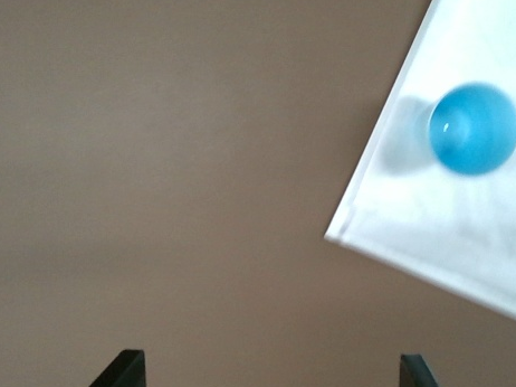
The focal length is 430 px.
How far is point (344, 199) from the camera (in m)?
0.453
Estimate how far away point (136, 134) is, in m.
0.447
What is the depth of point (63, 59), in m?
0.436
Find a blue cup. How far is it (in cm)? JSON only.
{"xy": [474, 126], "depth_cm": 40.9}
